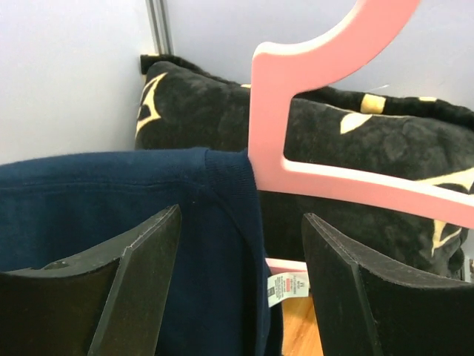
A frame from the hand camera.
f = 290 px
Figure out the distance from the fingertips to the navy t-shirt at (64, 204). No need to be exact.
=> 4 inches
